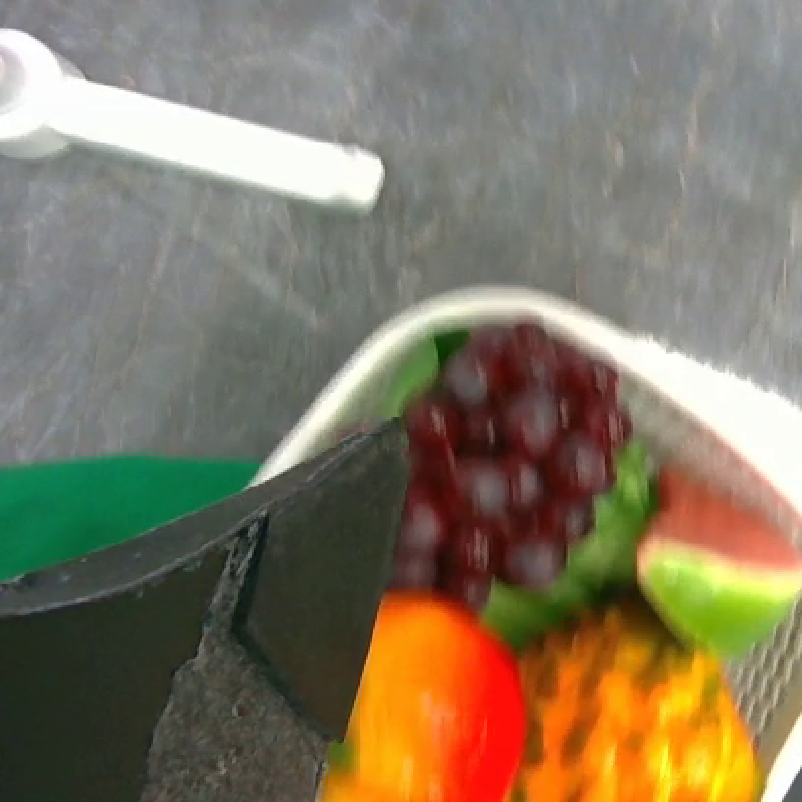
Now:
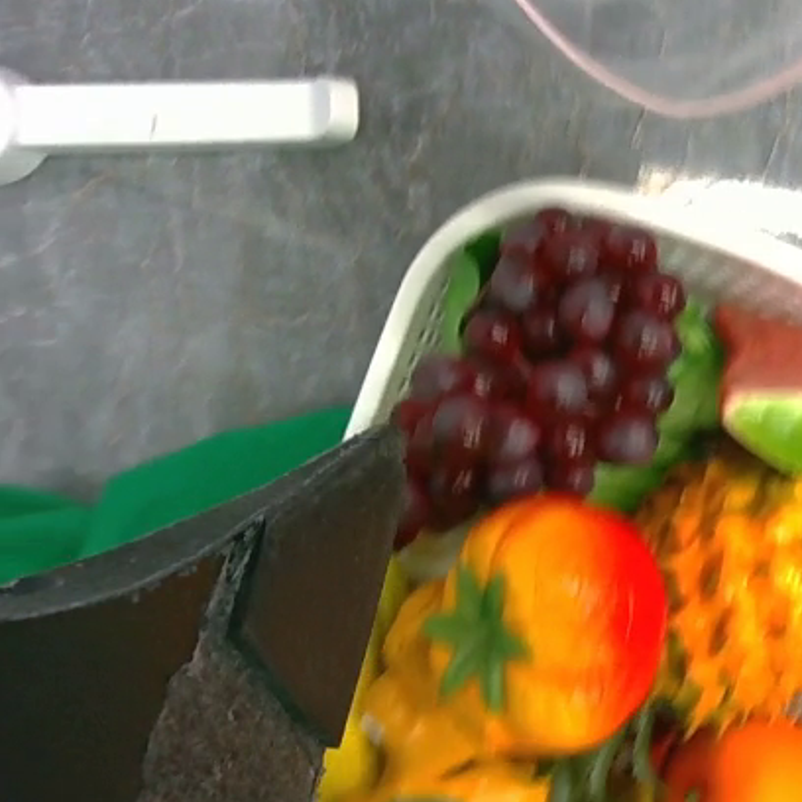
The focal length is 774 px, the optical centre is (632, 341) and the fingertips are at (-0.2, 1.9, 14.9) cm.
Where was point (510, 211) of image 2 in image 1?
[486, 309]
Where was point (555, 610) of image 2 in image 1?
[399, 726]
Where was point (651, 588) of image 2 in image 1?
[510, 730]
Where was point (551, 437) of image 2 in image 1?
[456, 536]
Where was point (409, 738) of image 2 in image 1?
out of view
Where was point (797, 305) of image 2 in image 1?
[741, 483]
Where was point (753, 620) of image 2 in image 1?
[611, 800]
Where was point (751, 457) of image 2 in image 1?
[655, 618]
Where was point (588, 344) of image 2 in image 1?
[521, 455]
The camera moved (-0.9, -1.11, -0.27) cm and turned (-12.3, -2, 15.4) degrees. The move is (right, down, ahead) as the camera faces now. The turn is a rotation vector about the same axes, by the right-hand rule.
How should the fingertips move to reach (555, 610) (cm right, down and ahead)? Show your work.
Match in image 1: (399, 726)
Lens distortion: small, but the shift is too small to rely on once the turn is undone
Depth ≈ 22.5 cm
Right of the camera = (x - centre x) × depth / focal length = (555 - 632) × 22.5 / 774 = -2.2 cm
Down from the camera = (y - centre y) × depth / focal length = (610 - 341) × 22.5 / 774 = 7.8 cm
From the fingertips = (right, down, depth) - fingertips = (-2.2, 7.8, 22.5) - (-0.2, 1.9, 14.9) = (-2.0, 5.9, 7.6) cm
Is that point where the fingertips would close? no
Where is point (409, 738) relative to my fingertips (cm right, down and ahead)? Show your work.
Match in image 1: out of view, so can't triangulate
Depth ≈ 26.8 cm
Right of the camera ≈ -7.8 cm
Down from the camera ≈ 13.9 cm
From the fingertips = (right, down, depth) - fingertips = (-7.8, 13.9, 26.8) - (-0.2, 1.9, 14.9) = (-7.6, 12.0, 11.9) cm
Is that point where the fingertips would close? no
